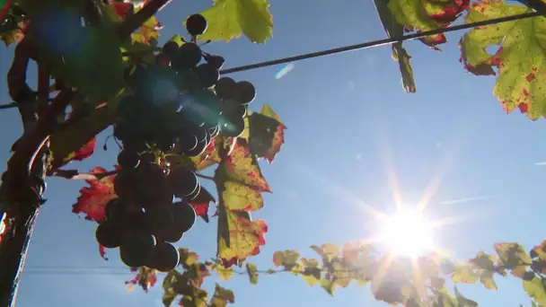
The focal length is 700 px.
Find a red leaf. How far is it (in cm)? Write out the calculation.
Position in the image: (95, 197)
Opposite edges: (85, 218), (105, 170)
Span in pixels = sqrt((105 - 85)^2 + (218 - 170)^2) = 52 px
Actual span: about 2.8 cm
Distance from the camera = focal length * actual span / span in pixels = 700 * 2.8 / 52 = 37.7 cm
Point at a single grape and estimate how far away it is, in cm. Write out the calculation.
Position in the image: (136, 248)
Opposite edges: (129, 266), (143, 230)
Span in pixels = sqrt((143 - 129)^2 + (266 - 230)^2) = 39 px
Actual span: about 1.5 cm
Distance from the camera = focal length * actual span / span in pixels = 700 * 1.5 / 39 = 26.9 cm
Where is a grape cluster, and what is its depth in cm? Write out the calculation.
Position in the image: (166, 127)
Opposite edges: (128, 266), (204, 18)
Span in pixels = sqrt((204 - 128)^2 + (266 - 18)^2) = 259 px
Actual span: about 10.7 cm
Distance from the camera = focal length * actual span / span in pixels = 700 * 10.7 / 259 = 28.9 cm
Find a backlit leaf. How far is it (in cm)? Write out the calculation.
Position in the image: (266, 133)
Opposite edges: (265, 104), (269, 162)
Span in pixels = sqrt((269 - 265)^2 + (162 - 104)^2) = 58 px
Actual span: about 3.5 cm
Distance from the camera = focal length * actual span / span in pixels = 700 * 3.5 / 58 = 42.2 cm
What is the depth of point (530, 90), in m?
0.395
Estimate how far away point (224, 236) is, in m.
0.399
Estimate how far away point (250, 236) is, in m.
0.408
